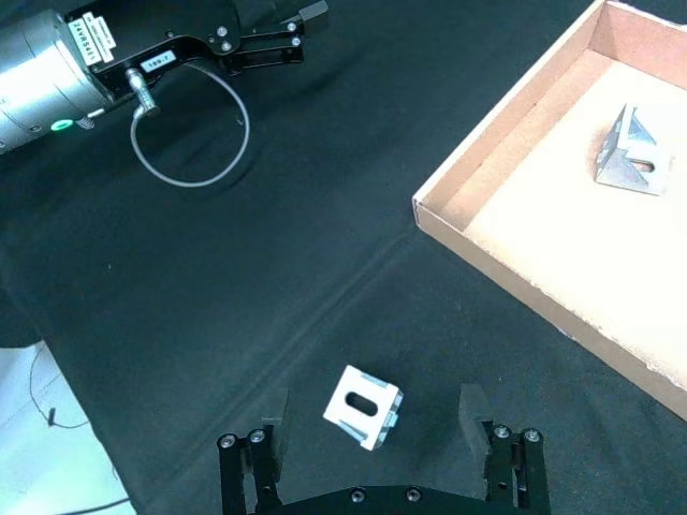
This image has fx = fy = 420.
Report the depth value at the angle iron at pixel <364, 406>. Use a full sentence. Relative to the camera, the angle iron at pixel <364, 406> sits at a depth of 10.1 in.
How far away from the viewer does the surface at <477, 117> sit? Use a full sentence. By my estimate, the surface at <477, 117> is 12.6 in from the camera.
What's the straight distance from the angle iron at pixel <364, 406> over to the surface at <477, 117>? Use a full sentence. The straight-line distance between the angle iron at pixel <364, 406> and the surface at <477, 117> is 8.9 in.
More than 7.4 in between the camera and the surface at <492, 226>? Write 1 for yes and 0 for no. 1
